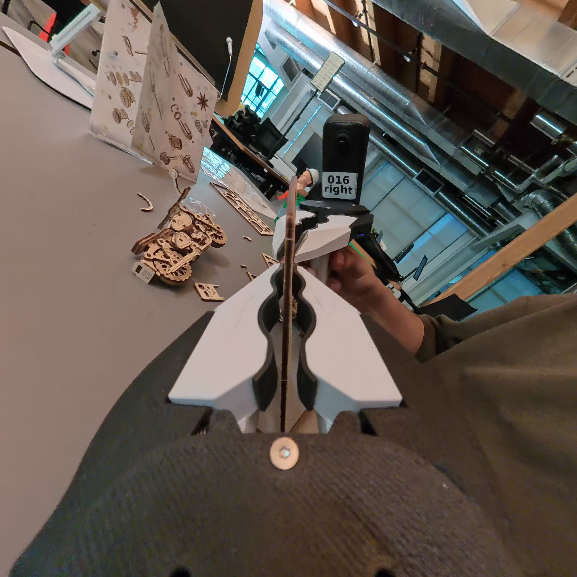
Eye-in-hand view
The range from the camera to the grey table near (62,312) is 0.140 m.
The range from the camera to the part-built wooden motorcycle model near (178,246) is 0.218 m.
The range from the camera to the thin wooden parts sheet near (287,343) is 0.134 m.
The range from the camera to the spot at pixel (143,156) is 0.354 m.
The range from the camera to the spot at pixel (410,119) is 4.342 m.
The range from the camera to the spot at pixel (483,31) is 1.951 m.
distance from the part-built wooden motorcycle model near (178,246) to the spot at pixel (82,566) is roughly 0.209 m
